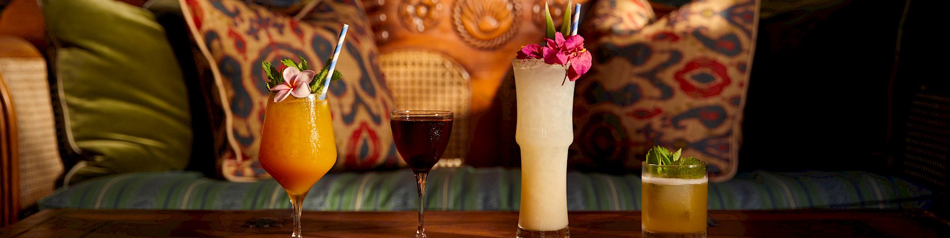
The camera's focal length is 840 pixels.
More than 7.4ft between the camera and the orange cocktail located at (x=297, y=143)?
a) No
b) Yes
a
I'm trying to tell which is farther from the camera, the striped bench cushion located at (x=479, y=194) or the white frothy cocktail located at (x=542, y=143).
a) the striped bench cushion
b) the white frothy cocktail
a
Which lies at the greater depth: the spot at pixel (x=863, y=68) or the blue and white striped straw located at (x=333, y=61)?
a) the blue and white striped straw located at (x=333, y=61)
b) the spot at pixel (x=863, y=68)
b
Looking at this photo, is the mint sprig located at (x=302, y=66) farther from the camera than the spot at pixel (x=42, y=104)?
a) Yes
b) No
b
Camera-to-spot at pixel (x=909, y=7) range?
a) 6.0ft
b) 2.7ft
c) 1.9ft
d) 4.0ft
a
